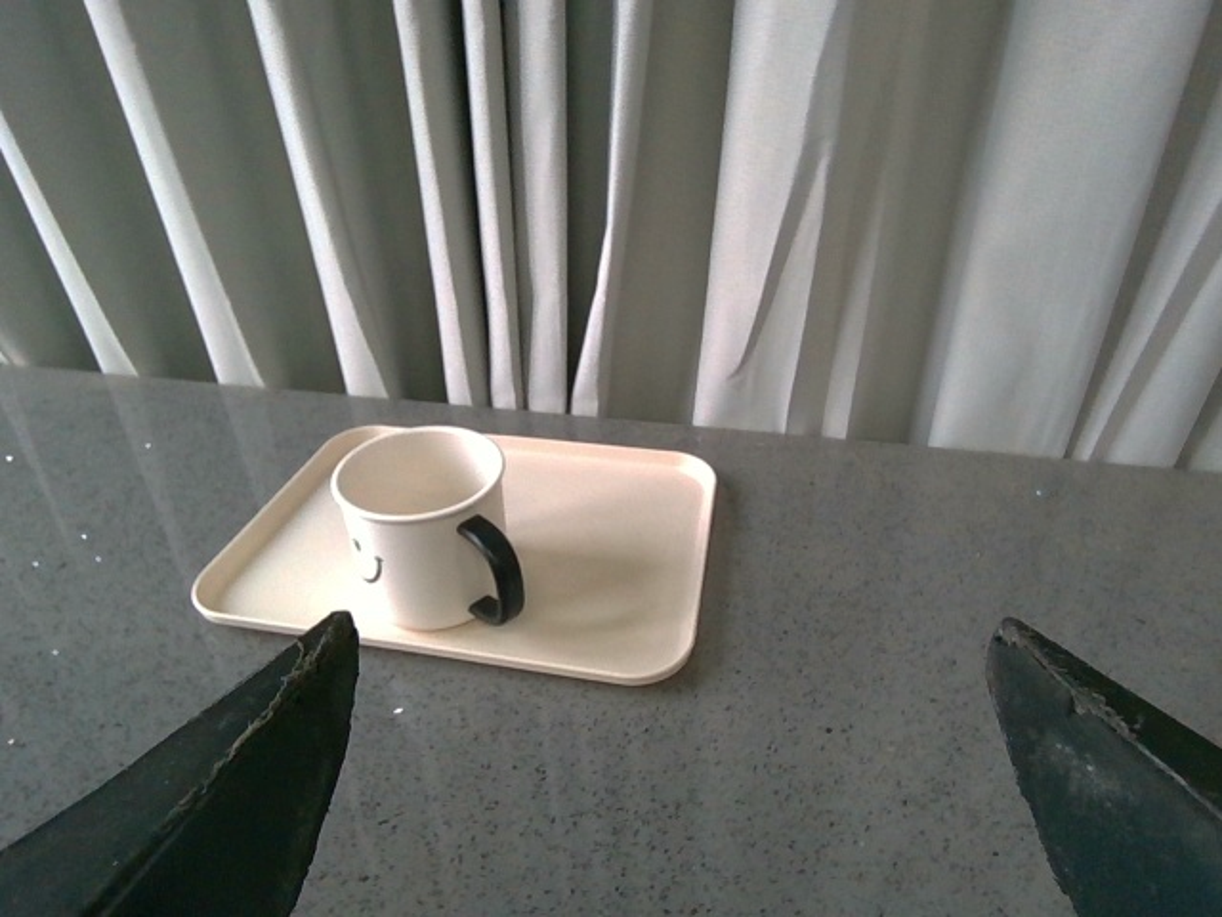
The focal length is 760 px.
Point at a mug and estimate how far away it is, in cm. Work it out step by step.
Pixel: (417, 495)
Edge pixels: (410, 428), (441, 628)
Size in pixels = √((441 − 410)² + (628 − 428)²) = 202 px
Real size ≈ 12.1 cm
Depth = focal length × real size / size in pixels = 760 × 12.1 / 202 = 45.5 cm
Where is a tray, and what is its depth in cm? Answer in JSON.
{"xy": [608, 524], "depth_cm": 52.6}
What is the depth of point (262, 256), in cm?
66.6
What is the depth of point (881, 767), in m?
0.363
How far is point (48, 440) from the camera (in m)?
0.636
